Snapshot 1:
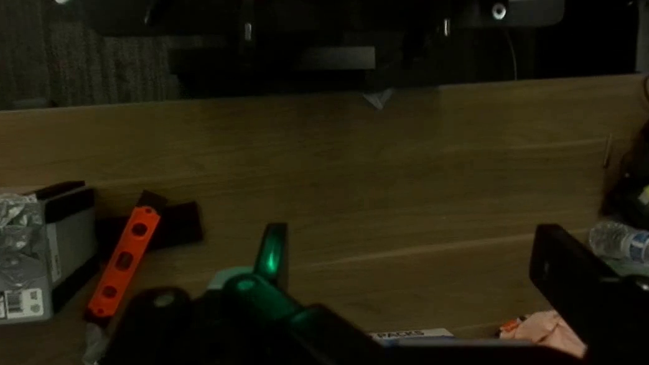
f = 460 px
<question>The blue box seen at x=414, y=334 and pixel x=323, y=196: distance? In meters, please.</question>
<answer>0.307 m</answer>
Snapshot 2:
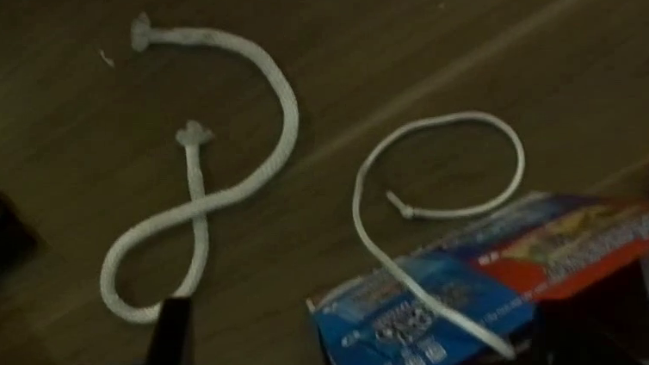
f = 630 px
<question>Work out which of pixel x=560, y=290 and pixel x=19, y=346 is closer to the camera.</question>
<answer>pixel x=560, y=290</answer>
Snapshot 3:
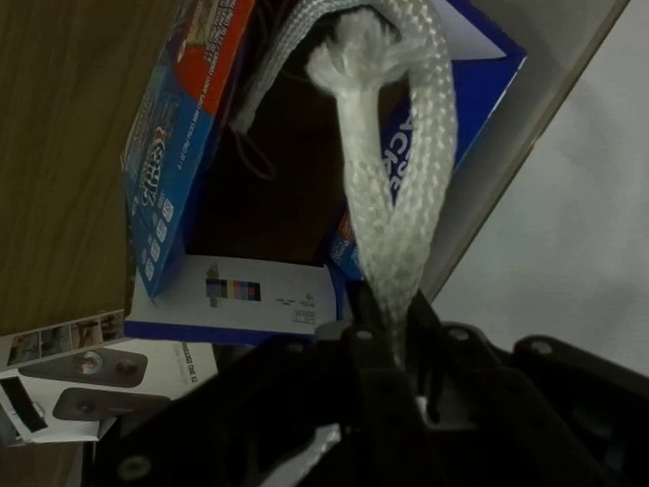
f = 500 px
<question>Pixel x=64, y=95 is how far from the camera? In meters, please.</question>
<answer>0.432 m</answer>
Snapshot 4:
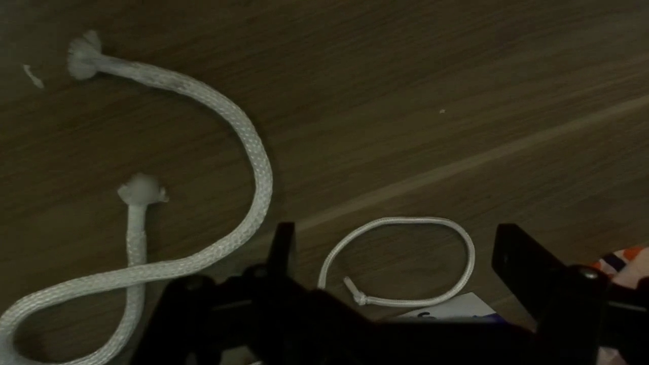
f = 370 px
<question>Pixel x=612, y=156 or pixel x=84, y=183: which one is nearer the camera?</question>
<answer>pixel x=84, y=183</answer>
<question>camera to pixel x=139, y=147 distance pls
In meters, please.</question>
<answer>0.280 m</answer>
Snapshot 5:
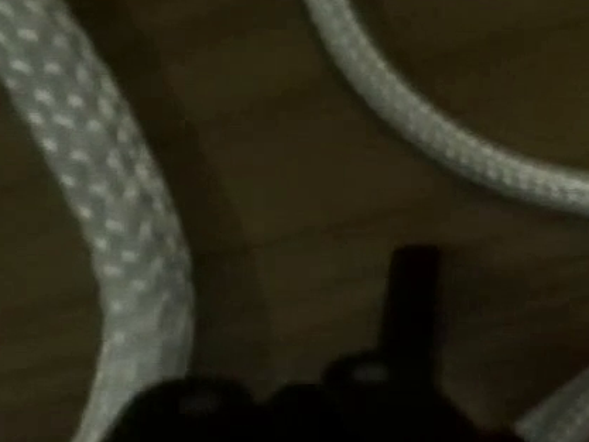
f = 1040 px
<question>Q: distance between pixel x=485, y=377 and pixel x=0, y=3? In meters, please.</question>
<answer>0.094 m</answer>
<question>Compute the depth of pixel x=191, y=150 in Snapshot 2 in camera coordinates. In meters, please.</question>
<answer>0.571 m</answer>
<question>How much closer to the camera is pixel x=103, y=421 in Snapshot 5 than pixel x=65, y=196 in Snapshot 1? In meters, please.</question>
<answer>0.432 m</answer>
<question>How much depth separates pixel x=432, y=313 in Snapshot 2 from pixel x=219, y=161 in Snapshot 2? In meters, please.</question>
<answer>0.142 m</answer>
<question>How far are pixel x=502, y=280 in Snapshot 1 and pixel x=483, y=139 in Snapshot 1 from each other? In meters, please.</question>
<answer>0.270 m</answer>
